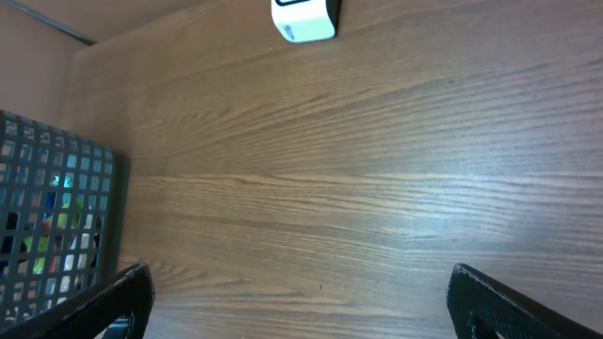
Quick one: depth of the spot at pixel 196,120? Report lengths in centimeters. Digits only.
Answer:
58.8
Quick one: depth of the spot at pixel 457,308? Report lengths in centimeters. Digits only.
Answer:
8.9
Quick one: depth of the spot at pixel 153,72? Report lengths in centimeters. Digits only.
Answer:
69.0
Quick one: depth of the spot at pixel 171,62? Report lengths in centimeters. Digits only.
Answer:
66.4
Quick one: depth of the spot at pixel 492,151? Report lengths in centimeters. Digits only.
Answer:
33.7
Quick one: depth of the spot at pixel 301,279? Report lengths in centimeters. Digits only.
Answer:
42.3
